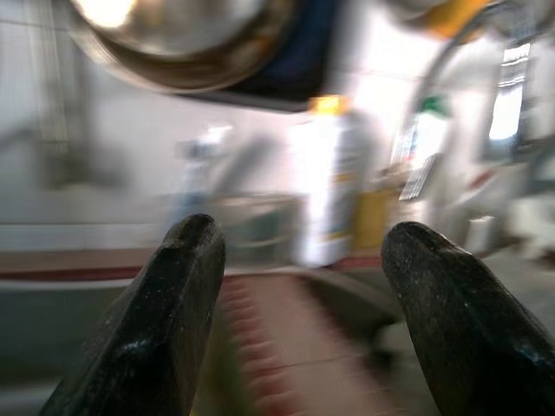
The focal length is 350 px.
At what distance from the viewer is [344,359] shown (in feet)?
1.014

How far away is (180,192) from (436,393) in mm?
475

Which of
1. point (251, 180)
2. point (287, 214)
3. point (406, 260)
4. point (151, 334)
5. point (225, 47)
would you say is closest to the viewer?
point (151, 334)

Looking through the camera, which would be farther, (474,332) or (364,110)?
(364,110)

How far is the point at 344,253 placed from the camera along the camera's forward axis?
1.767ft

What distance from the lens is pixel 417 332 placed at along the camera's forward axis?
85mm

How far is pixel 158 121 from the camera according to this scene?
0.478 metres

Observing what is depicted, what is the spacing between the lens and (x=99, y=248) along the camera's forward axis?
1.628ft

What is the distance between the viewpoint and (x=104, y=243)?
0.498 meters

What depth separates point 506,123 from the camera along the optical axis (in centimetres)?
41.6

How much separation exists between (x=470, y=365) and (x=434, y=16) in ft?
1.993

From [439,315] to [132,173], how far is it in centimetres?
47.9

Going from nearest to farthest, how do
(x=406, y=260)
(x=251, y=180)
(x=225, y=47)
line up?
(x=406, y=260), (x=225, y=47), (x=251, y=180)

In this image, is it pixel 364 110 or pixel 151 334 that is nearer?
pixel 151 334

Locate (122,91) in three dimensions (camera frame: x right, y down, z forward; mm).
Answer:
(-203, -150, 455)

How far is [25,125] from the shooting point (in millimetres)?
428

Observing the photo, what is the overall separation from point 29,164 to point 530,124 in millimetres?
618

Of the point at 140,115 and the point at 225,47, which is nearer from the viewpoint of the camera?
the point at 225,47

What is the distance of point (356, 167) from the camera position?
19.73 inches

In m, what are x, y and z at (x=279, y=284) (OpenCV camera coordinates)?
(0.002, 0.099, 0.440)

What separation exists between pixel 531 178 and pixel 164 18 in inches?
26.30

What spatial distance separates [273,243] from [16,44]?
384 mm

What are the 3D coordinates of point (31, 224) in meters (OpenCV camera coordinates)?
(-0.326, 0.023, 0.461)
